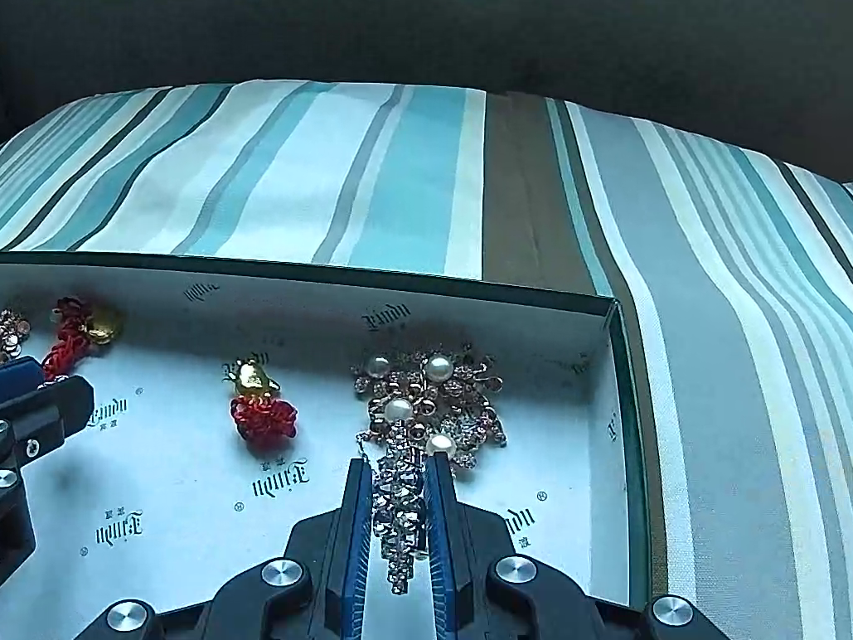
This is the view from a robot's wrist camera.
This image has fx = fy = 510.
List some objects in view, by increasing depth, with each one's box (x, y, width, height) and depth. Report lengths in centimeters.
red gold earring: [224, 355, 73, 93]; 15.8 cm
white round object: [382, 397, 32, 26]; 16.2 cm
rhinestone flower jewelry: [352, 345, 154, 249]; 16.3 cm
white round object: [423, 355, 31, 29]; 16.6 cm
red gold earring: [41, 297, 81, 84]; 19.0 cm

